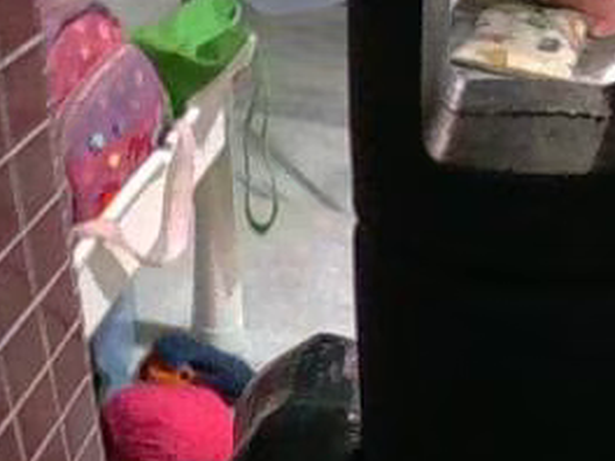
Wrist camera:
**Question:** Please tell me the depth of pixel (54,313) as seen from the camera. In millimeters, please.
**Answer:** 566 mm.

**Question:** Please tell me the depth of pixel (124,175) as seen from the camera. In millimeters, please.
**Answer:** 825 mm.

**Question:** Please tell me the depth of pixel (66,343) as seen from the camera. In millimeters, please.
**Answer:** 588 mm.

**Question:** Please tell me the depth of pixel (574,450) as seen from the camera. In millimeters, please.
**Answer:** 57 mm.

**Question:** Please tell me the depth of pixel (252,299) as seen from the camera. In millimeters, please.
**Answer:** 1258 mm.

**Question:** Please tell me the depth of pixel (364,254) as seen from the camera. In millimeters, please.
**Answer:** 62 mm.

